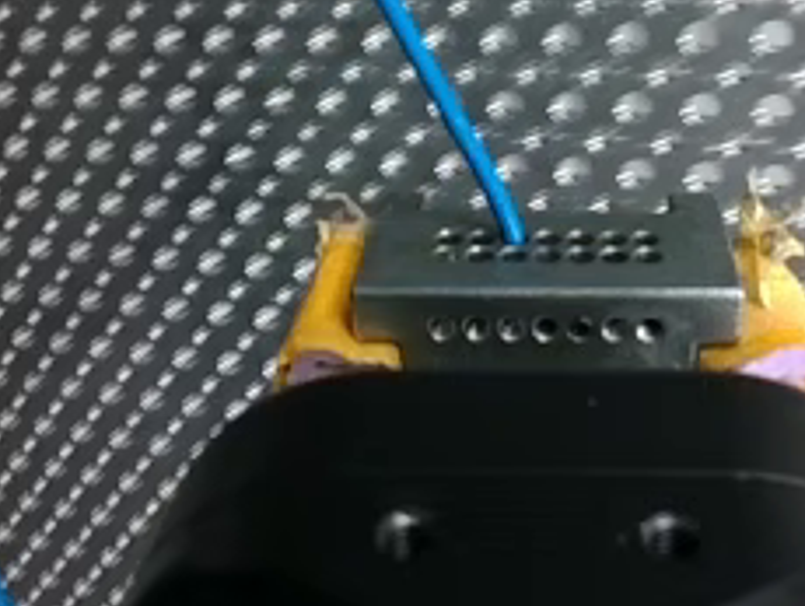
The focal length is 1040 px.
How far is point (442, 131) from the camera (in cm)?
32.7
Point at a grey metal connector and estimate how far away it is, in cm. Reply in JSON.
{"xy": [540, 267], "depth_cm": 12.1}
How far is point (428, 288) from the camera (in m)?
0.12
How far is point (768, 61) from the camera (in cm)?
28.4
